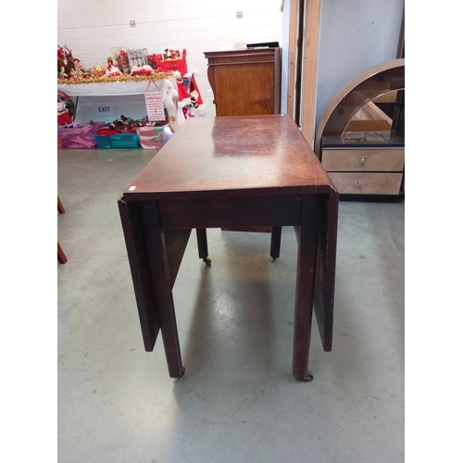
What does the table leg at <306, 286> measure lengthwise? Give it in metres. Answer: 0.58 meters
I'm curious how wide the table leg at <306, 286> is. Give it in metres. Answer: 0.05 meters
How far into the scene is the white display table at <118, 100>, counting from the camera? Give it in metres. Answer: 4.74 meters
What is the true length of the table apron, not its size in pixels? Give it in metres. Answer: 0.47 meters
how far is it the wooden table top at <231, 161> to the table apron at <230, 212>
Give it in metres. Answer: 0.21 meters
